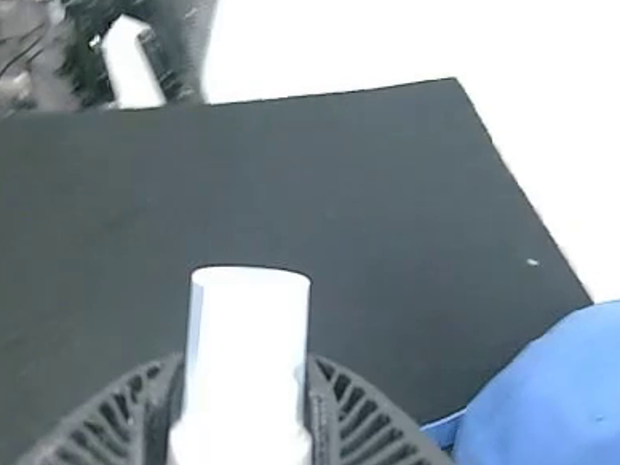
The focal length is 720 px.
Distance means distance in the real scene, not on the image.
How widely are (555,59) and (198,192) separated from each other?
0.961ft

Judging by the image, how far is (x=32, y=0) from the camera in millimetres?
1615

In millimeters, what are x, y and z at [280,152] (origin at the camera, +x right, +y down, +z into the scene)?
(-22, -58, 527)

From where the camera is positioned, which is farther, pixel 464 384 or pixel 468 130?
pixel 468 130

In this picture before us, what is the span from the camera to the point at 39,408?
0.378 m

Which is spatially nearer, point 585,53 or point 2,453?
point 2,453

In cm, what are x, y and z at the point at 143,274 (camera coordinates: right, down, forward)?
(-10.3, 2.6, 44.1)

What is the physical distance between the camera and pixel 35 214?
0.446 meters

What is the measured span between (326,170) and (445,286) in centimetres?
11.9

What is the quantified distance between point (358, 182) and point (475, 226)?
0.091 m

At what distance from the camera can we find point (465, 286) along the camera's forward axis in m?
0.504

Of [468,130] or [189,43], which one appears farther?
[189,43]

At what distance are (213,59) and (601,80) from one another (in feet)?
2.680

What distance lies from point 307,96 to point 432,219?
13.8 cm

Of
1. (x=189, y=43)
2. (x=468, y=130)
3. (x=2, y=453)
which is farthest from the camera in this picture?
(x=189, y=43)

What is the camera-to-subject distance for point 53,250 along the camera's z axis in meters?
0.435

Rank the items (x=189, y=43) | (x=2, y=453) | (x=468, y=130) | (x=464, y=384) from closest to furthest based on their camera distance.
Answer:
1. (x=2, y=453)
2. (x=464, y=384)
3. (x=468, y=130)
4. (x=189, y=43)

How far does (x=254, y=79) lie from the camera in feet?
3.579

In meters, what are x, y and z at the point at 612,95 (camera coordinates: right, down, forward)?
(0.213, -0.097, 0.527)

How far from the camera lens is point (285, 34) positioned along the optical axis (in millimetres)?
983

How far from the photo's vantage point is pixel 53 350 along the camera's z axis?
0.398 meters

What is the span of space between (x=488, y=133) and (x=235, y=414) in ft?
1.713

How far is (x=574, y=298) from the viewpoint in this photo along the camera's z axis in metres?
0.523
